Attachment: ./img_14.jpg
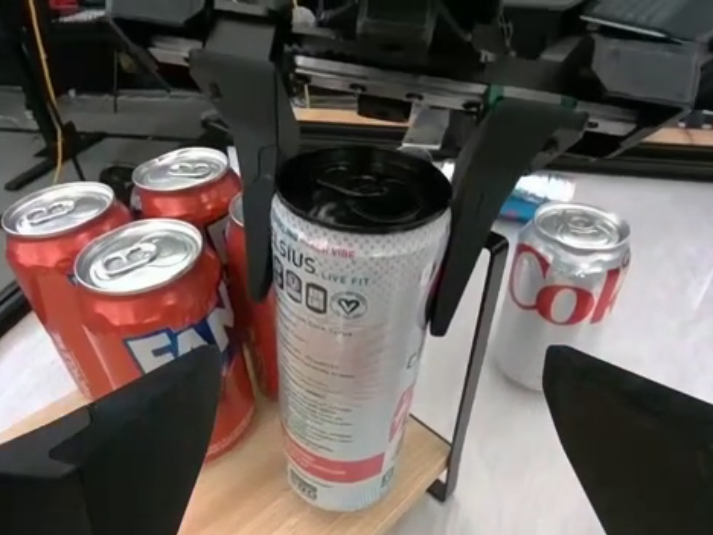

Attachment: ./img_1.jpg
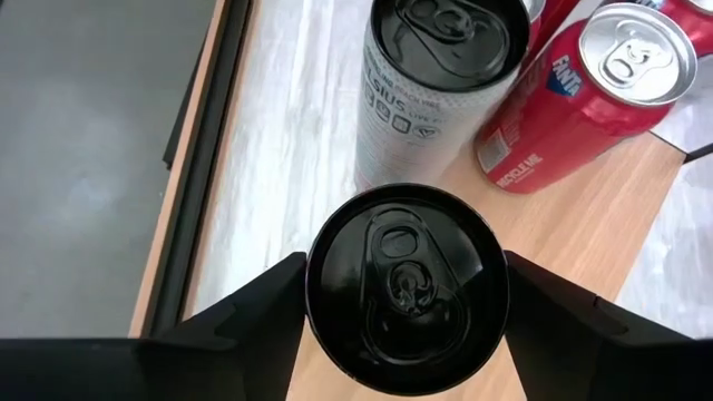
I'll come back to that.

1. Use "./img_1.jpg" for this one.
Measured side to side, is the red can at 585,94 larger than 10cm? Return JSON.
{"value": false}
